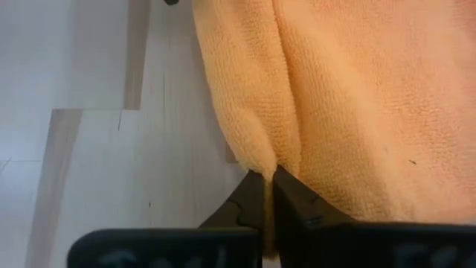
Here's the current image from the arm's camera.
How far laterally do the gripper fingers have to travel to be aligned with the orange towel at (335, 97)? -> Right 3.1 cm.
